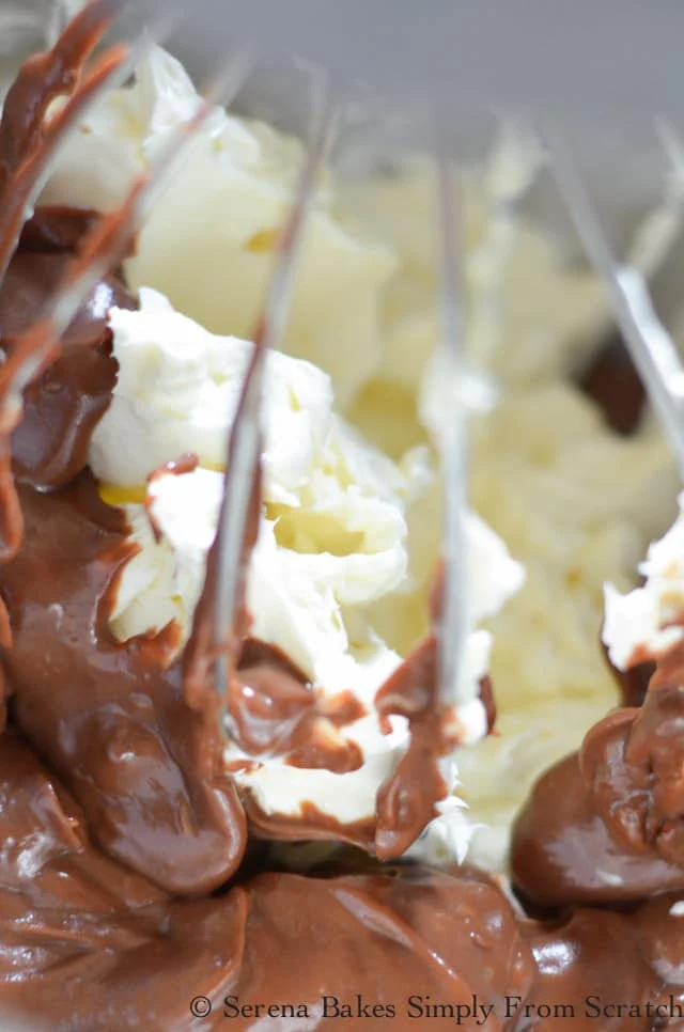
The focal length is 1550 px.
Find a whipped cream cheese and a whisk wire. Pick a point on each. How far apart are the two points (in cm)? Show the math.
Whipped cream cheese: at (291, 550), depth ≈ 19.8 cm
Whisk wire: at (251, 390), depth ≈ 15.8 cm
Offset in the image plane ≈ 1.7 cm
Depth offset = 19.8 - 15.8 = 4.0 cm
Straight-line distance = sqrt(offset in the image plane^2 + depth offset^2) = sqrt(1.7^2 + 4.0^2) = 4.3 cm
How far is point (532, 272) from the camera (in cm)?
27.8
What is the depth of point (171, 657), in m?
0.186
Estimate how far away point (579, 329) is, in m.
0.279
